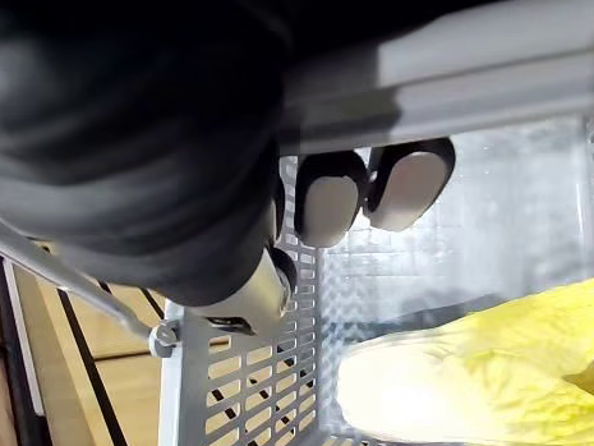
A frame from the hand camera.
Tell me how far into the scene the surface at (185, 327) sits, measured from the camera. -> 0.191 m.
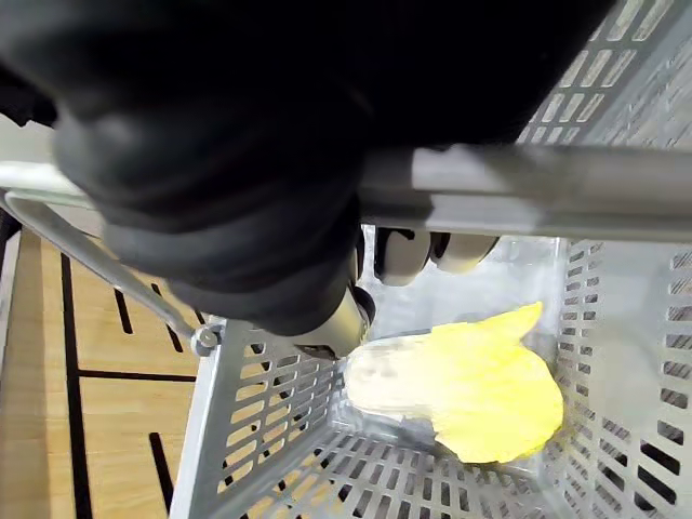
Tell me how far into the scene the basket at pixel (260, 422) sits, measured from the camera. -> 0.253 m.
